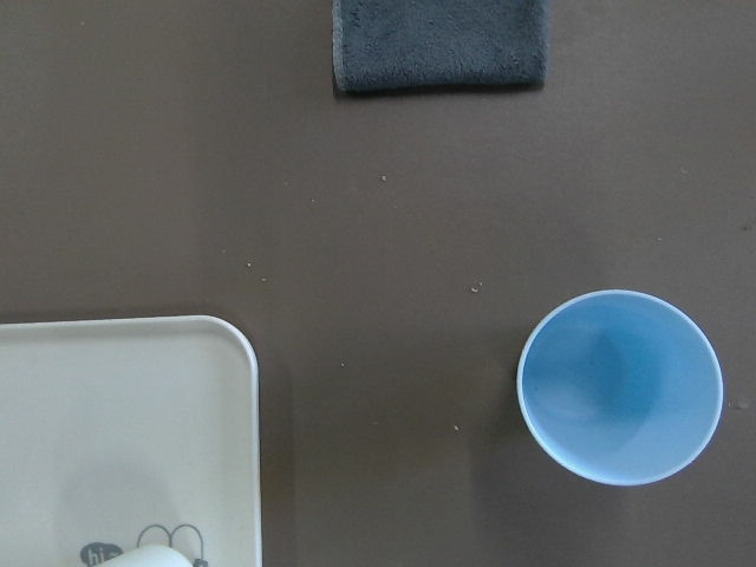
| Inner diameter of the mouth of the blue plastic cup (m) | 0.071 |
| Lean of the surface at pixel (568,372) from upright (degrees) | 89 |
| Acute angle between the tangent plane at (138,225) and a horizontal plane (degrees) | 0 |
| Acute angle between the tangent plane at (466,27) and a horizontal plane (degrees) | 2 |
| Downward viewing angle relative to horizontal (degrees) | 80 |
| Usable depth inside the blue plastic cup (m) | 0.081 |
